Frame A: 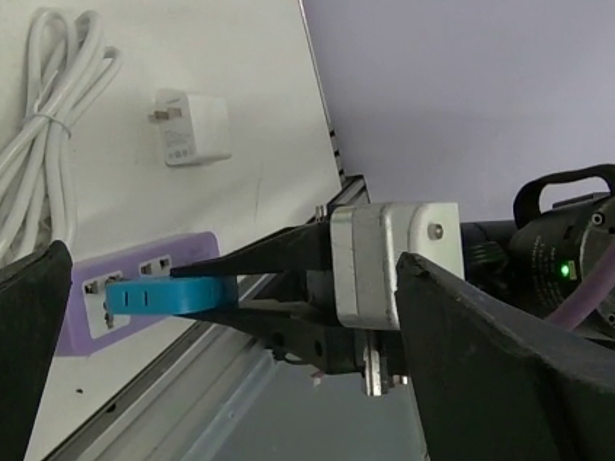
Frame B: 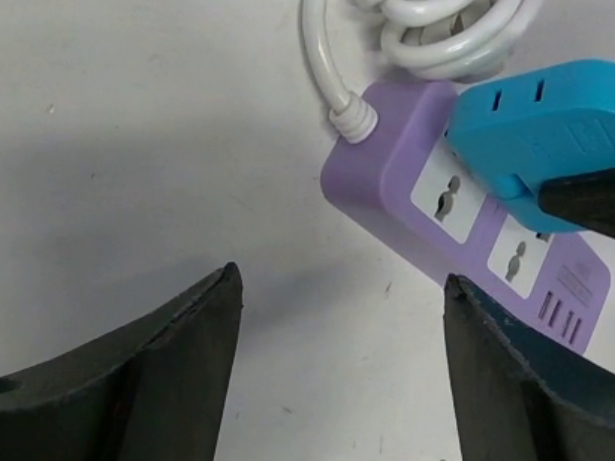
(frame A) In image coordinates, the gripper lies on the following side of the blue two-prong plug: right.
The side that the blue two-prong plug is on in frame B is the right.
